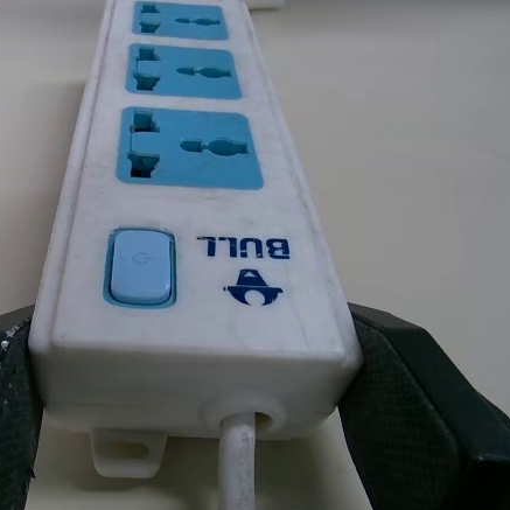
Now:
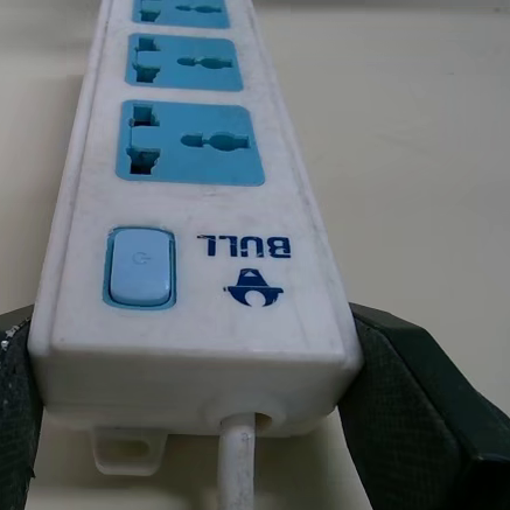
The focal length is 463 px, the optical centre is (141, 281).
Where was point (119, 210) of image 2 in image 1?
moved
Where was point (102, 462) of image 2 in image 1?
moved
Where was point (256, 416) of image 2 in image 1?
on the gripper
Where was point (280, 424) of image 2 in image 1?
on the gripper
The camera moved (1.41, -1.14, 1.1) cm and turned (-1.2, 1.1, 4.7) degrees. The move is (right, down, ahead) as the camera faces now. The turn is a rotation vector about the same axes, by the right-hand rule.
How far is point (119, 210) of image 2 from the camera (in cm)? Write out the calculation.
Same point in image 1: it moved, so can't triangulate
Depth ≈ 9.6 cm
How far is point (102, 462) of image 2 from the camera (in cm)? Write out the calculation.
Same point in image 1: it moved, so can't triangulate
Depth ≈ 9.3 cm
